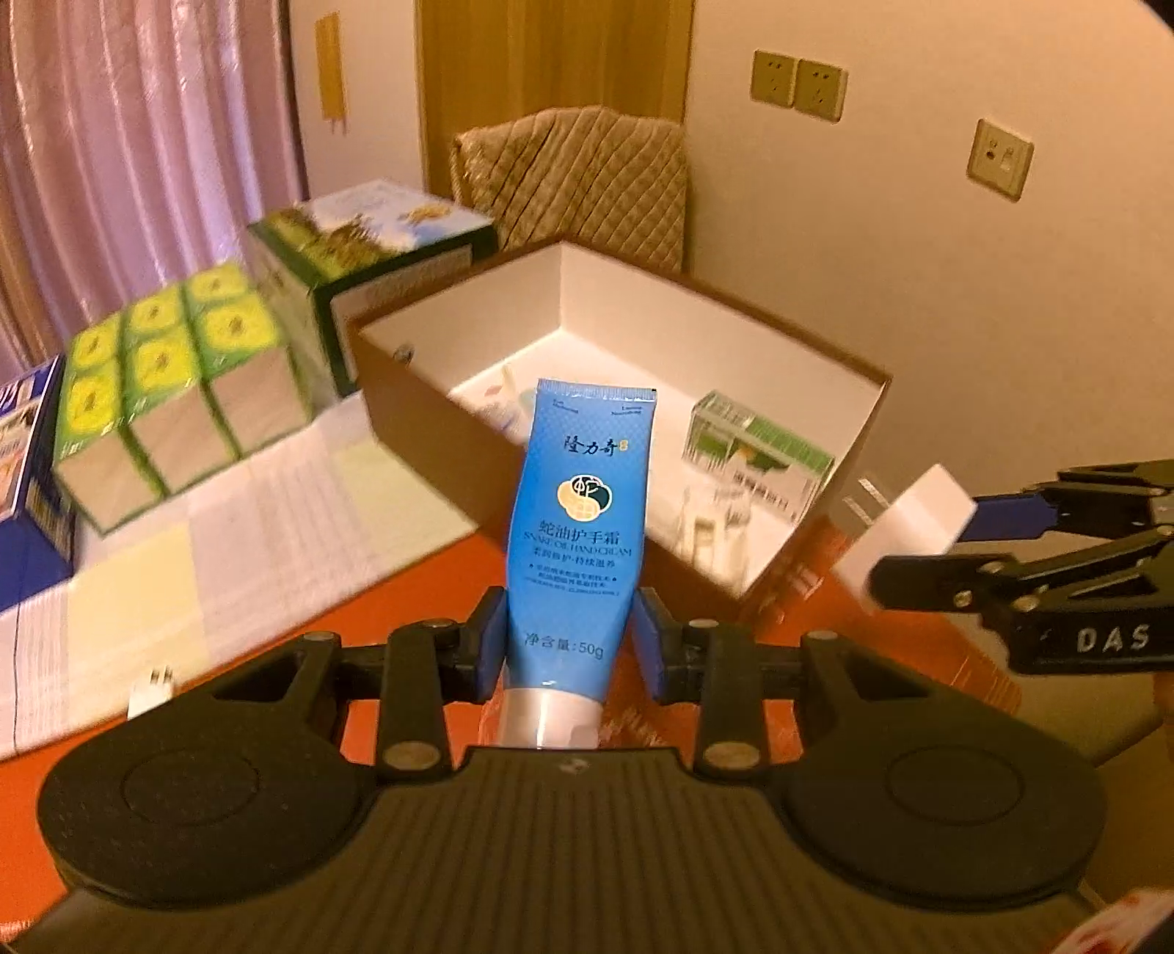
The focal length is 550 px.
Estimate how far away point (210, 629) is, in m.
0.316
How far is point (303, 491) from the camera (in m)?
0.413
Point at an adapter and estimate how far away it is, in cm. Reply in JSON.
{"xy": [906, 525], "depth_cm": 15.9}
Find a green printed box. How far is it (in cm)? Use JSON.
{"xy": [366, 249], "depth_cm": 45.6}
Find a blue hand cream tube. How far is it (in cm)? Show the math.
Pixel: (579, 514)
Endpoints: (507, 561), (639, 573)
Size in the image = sqrt((639 - 507)**2 + (573 - 561)**2) = 133 px
Physical size ~ 3.8 cm
Depth = focal length * physical size / size in the image = 550 * 3.8 / 133 = 15.7 cm
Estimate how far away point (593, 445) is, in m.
0.181
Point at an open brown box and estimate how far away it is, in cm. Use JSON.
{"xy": [412, 412], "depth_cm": 36.8}
